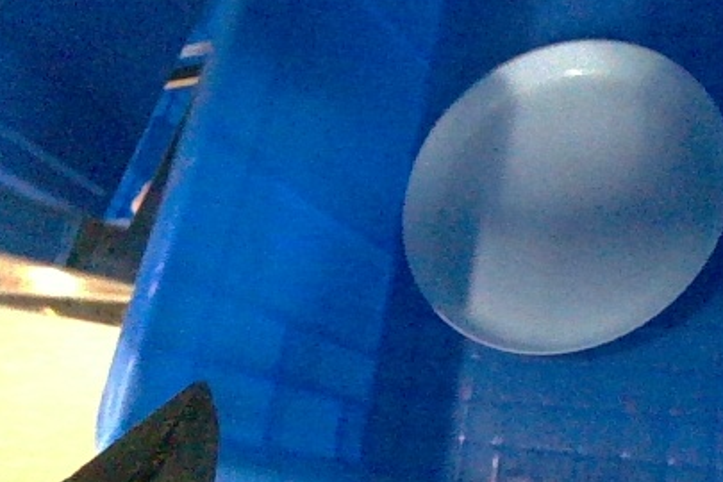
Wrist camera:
Which direction along each gripper axis, and how far, to get the fingertips on the blue tray? Use meters. No need to be exact.
=> right: 0.08; down: 0.17; forward: 0.17
